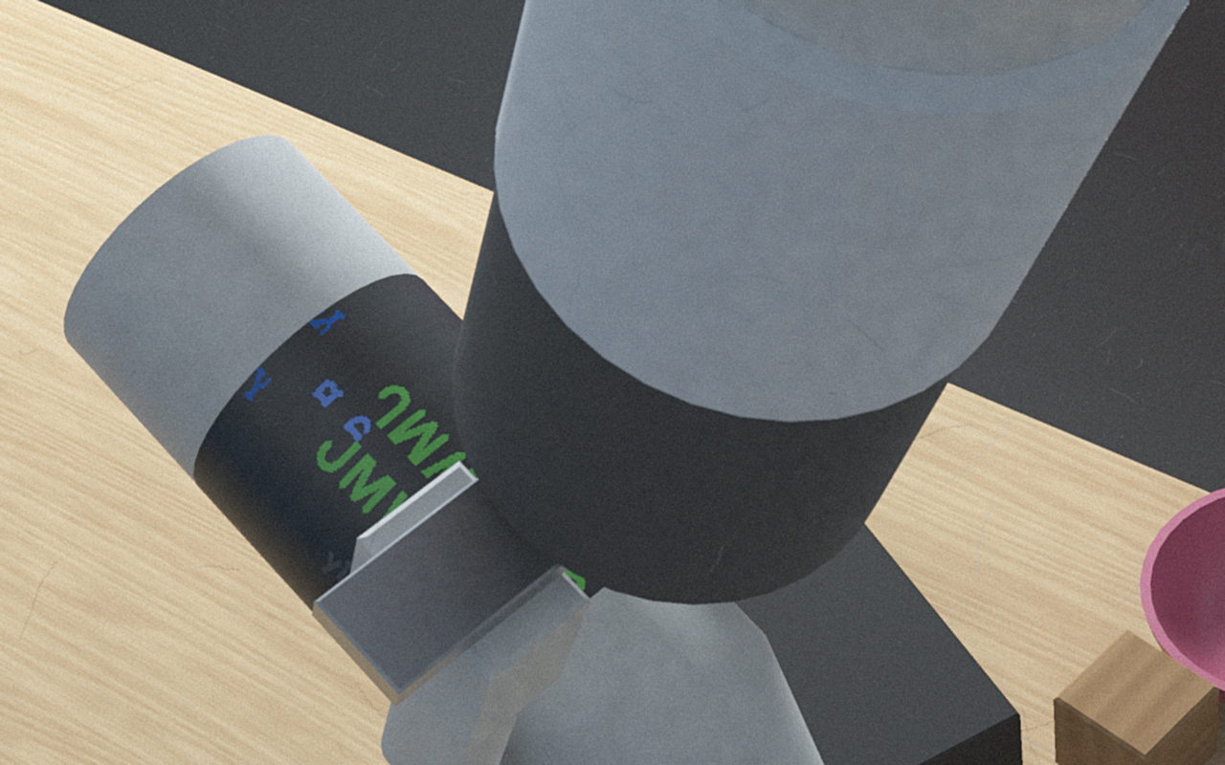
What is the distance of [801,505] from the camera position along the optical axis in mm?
379

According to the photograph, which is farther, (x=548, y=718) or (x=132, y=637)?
(x=132, y=637)

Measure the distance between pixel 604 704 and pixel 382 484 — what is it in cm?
5.8

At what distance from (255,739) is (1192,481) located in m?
1.005

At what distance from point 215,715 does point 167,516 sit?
3.49 inches

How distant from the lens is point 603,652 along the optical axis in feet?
1.593

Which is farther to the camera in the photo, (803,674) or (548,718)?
(803,674)

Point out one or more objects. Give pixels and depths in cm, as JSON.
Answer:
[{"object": "cube", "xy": [1136, 710], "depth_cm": 76.0}]

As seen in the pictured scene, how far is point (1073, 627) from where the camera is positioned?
2.703ft

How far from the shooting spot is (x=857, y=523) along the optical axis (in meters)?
0.405

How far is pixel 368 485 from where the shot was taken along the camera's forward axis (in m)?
0.497

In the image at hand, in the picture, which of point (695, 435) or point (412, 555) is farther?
point (412, 555)

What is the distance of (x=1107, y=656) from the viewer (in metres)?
0.774

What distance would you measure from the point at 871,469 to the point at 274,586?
1.717 feet

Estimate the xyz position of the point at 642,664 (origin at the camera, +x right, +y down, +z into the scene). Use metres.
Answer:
(0.005, 0.051, 0.485)

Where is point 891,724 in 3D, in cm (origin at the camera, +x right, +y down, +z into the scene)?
(8.0, 9.8, 77.6)

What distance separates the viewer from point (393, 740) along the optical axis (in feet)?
1.602

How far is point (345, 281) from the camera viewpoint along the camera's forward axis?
51.3 cm
